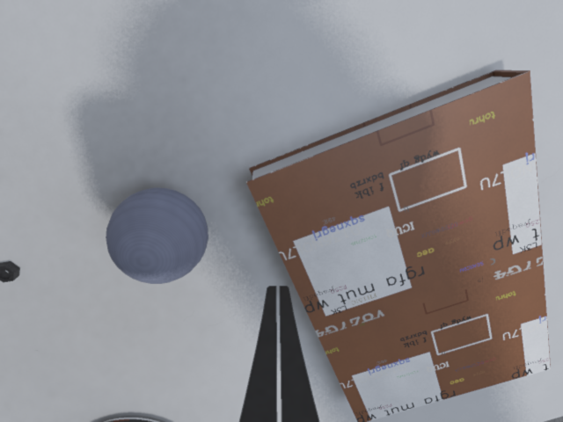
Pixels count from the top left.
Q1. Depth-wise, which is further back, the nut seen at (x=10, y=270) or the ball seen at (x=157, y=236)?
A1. My answer is the nut.

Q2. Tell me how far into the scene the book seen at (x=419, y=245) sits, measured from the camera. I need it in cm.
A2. Maybe 15.5 centimetres.

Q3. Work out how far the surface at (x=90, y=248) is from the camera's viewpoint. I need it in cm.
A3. The surface at (x=90, y=248) sits about 17.3 centimetres away.

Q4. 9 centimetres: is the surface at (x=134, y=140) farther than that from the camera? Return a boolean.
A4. true

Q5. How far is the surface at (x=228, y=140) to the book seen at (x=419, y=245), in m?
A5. My estimate is 0.103 metres.

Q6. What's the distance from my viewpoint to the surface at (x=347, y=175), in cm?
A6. I'd estimate 14.0 centimetres.

